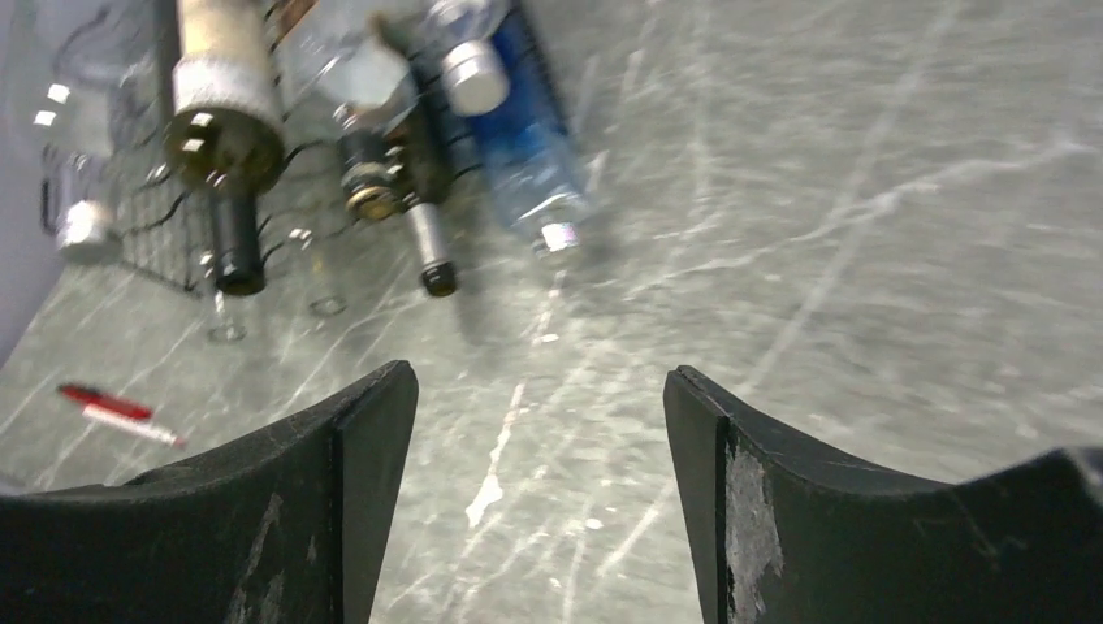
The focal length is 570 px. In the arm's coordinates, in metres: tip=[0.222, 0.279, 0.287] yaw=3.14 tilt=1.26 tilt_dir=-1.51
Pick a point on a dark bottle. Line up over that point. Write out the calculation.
Dark bottle: at (236, 234)
Spot straight below the gripper: (630, 480)
Error right in the image ≈ -0.224 m
Error up in the image ≈ 0.135 m
Image right, in the arm's axes = (cos(yaw), sin(yaw)) = (cos(3.14), sin(3.14)) = (-1.000, 0.002)
Image up, in the arm's axes = (-sin(yaw), cos(yaw)) = (-0.002, -1.000)
Move = error right · image right + error up · image up = -0.224 · (-1.000, 0.002) + 0.135 · (-0.002, -1.000) = (0.224, -0.135) m
Goal = tip + move = (0.222, 0.279) + (0.224, -0.135) = (0.446, 0.144) m
Length of the move = √(0.224² + (-0.135)²) = 0.262 m
Lined up to begin with (within 0.02 m)? 0.262 ≥ 0.02, so no
